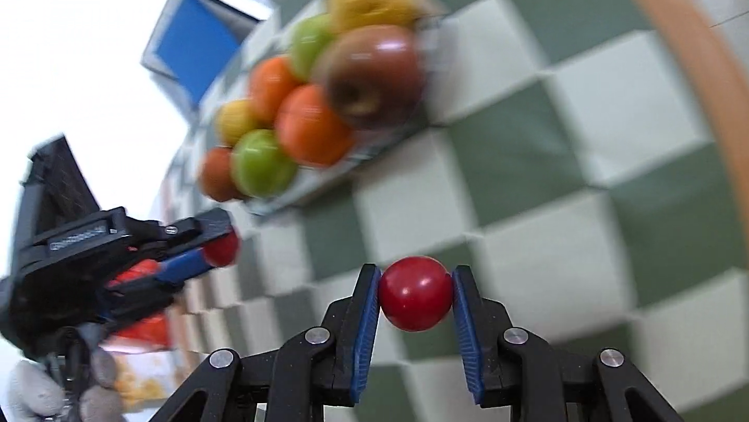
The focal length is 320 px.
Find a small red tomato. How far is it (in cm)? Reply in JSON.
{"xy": [415, 288], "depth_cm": 10.7}
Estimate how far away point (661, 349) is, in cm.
12.3
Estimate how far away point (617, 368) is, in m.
0.06
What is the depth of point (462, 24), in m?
0.21
